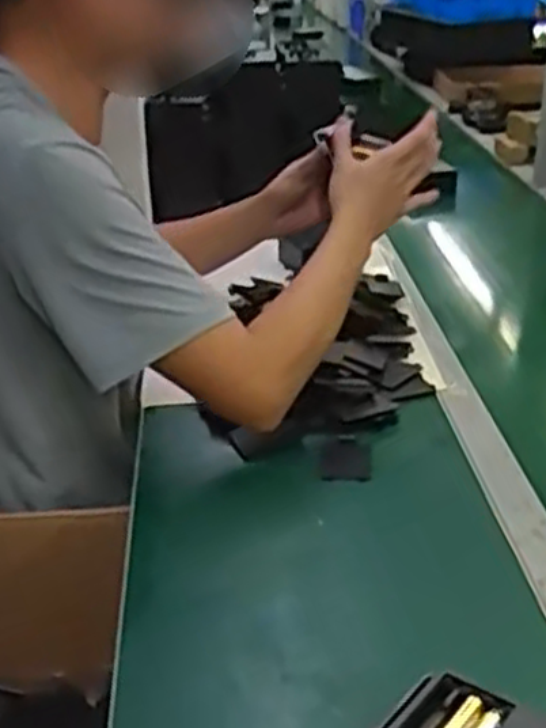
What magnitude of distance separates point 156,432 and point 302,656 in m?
0.357

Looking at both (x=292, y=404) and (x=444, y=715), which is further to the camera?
(x=292, y=404)

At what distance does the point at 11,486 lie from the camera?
1.030 metres

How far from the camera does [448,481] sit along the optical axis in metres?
0.818

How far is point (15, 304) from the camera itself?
898mm

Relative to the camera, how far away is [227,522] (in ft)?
2.614

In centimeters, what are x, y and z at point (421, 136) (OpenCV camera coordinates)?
(15.8, -23.9, 103.2)

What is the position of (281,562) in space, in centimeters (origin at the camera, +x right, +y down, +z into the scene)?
(0.7, 15.4, 73.3)

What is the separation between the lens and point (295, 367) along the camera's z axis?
874 mm

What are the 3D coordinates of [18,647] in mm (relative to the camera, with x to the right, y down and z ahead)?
(-248, 277, 925)

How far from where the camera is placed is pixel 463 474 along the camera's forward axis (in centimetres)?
83.6

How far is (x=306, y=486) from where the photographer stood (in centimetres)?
83.8

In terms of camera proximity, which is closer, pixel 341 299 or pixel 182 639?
pixel 182 639

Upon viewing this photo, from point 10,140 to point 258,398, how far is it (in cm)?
30.6

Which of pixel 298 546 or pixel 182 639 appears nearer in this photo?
pixel 182 639

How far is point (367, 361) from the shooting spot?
3.377 feet

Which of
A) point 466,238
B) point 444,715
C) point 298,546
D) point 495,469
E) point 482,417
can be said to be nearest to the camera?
point 444,715

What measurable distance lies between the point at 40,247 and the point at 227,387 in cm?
20.1

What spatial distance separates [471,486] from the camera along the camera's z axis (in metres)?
0.812

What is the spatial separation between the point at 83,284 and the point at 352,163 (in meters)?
0.366

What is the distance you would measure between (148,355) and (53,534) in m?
0.194

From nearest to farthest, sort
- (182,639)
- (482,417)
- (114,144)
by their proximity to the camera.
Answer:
(182,639)
(482,417)
(114,144)

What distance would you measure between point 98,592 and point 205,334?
0.903 feet
